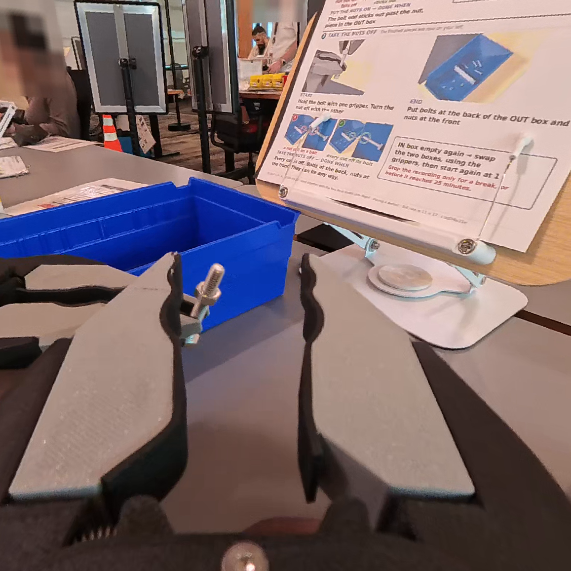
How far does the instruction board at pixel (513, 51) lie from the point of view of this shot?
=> About 335 millimetres.
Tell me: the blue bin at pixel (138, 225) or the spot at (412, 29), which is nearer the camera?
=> The spot at (412, 29).
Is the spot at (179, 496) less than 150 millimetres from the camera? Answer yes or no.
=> No.
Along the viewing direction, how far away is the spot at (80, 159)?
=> About 1126 millimetres.
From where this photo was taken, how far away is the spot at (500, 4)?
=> About 346 millimetres.
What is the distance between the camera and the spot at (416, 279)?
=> About 493 millimetres.
